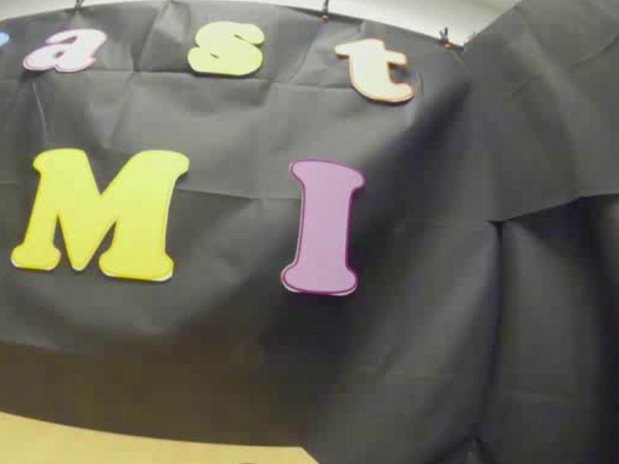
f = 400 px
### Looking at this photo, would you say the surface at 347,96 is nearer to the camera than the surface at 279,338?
Nope

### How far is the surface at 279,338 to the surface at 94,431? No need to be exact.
approx 42cm

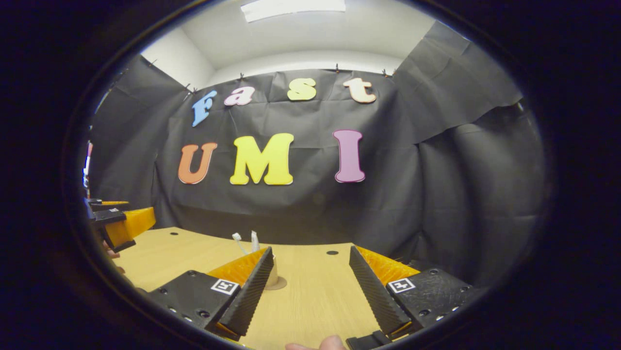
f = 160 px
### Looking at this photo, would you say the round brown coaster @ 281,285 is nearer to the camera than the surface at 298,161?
Yep

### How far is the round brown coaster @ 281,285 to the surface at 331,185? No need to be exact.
approx 56cm

